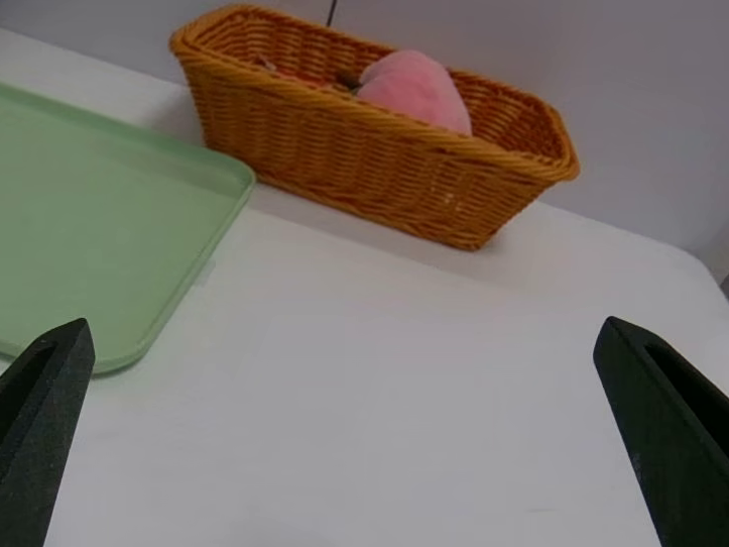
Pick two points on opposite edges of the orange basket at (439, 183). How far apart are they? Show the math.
Physical size ≈ 25.3 cm
Opposite edges: (185, 72), (548, 187)
Apparent size = √((548 - 185)² + (187 - 72)²) = 381 px
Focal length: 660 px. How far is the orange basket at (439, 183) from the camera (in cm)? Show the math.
Depth = focal length × physical size / apparent size = 660 × 25.3 / 381 = 43.8 cm
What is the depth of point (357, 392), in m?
0.335
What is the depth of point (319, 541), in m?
0.259
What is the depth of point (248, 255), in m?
0.412
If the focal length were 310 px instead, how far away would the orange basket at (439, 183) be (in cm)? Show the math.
Depth = focal length × physical size / apparent size = 310 × 25.3 / 381 = 20.6 cm
